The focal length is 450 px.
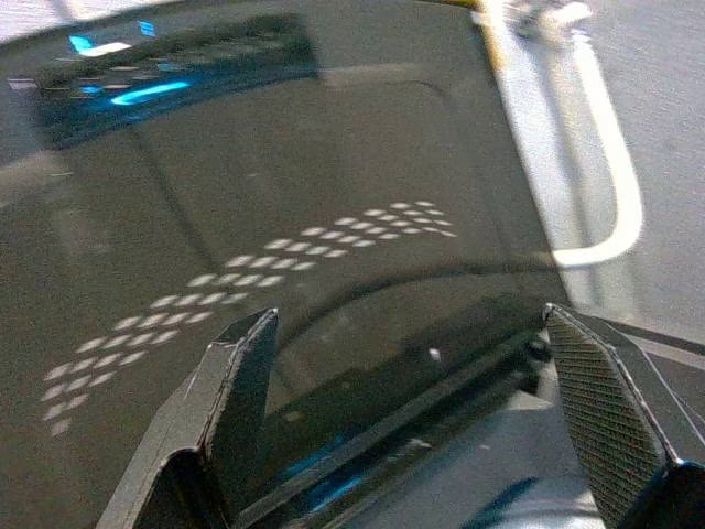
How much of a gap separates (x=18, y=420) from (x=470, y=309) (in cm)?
28.2

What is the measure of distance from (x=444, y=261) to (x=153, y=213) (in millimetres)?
190

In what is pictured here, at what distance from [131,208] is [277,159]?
83mm

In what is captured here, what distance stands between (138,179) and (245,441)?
195mm

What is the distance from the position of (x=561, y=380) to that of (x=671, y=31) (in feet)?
1.859

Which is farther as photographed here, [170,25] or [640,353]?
[170,25]

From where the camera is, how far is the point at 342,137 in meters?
0.280

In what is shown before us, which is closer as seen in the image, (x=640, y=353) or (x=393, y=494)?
(x=640, y=353)

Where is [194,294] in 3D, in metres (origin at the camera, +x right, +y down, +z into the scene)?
(-0.091, 0.017, 0.252)

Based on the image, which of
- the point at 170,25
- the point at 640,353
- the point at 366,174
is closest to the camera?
the point at 640,353

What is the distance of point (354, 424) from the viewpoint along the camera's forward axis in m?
0.298

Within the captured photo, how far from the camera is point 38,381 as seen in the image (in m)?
0.230

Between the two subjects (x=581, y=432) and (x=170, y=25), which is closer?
(x=581, y=432)

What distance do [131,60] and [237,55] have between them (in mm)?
54

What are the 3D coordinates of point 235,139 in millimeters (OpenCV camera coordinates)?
(-68, -70, 253)

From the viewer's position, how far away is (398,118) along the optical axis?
29.6cm

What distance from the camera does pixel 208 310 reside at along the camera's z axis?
0.840 ft

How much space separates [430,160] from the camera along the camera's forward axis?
309 millimetres

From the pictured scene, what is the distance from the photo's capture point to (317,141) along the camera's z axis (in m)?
0.273

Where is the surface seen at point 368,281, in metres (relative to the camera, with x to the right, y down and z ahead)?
(0.008, 0.012, 0.296)

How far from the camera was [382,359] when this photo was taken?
0.306 metres

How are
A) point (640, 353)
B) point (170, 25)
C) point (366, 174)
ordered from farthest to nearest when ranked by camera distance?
point (366, 174)
point (170, 25)
point (640, 353)

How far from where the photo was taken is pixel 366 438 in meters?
0.298
